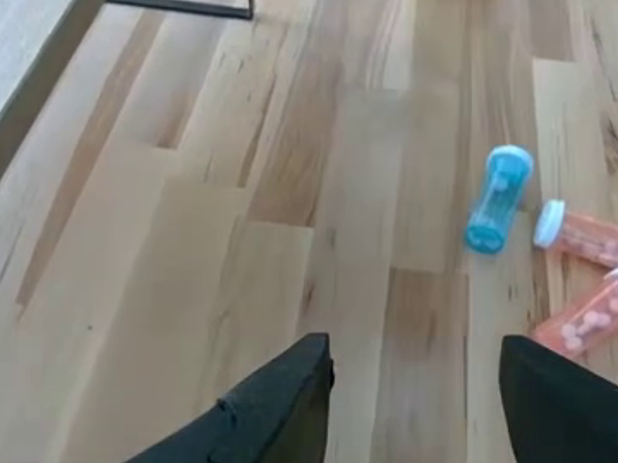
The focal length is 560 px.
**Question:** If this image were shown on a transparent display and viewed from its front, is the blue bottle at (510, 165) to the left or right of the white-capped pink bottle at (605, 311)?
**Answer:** left

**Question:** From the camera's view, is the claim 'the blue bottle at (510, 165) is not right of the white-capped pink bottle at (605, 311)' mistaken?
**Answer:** no

